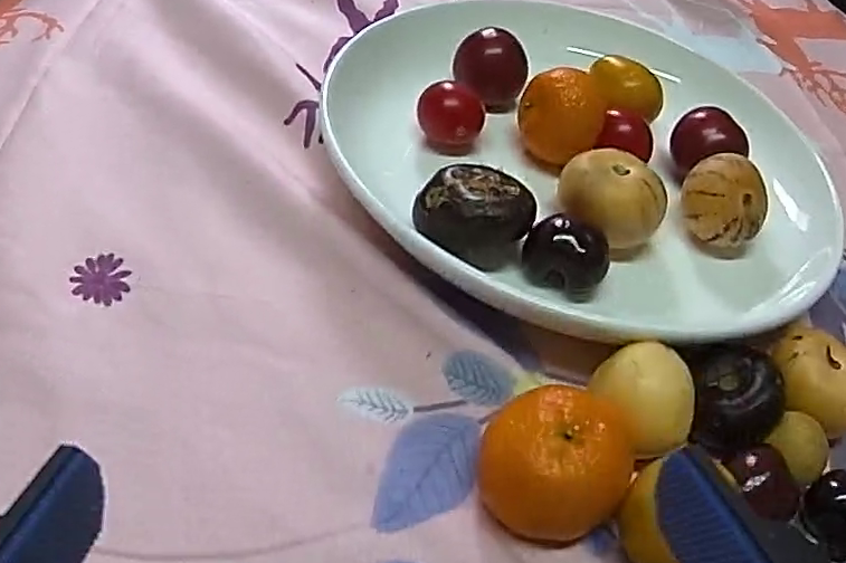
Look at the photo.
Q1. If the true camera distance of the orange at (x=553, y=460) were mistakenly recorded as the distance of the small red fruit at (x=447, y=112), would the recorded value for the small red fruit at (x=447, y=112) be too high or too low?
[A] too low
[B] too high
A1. [A] too low

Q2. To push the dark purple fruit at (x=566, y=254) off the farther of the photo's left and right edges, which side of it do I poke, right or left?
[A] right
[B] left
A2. [A] right

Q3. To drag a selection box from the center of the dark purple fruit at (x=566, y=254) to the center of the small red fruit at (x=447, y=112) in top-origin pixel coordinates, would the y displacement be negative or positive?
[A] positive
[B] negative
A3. [B] negative

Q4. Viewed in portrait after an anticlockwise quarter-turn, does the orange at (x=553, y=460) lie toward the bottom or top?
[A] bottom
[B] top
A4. [B] top

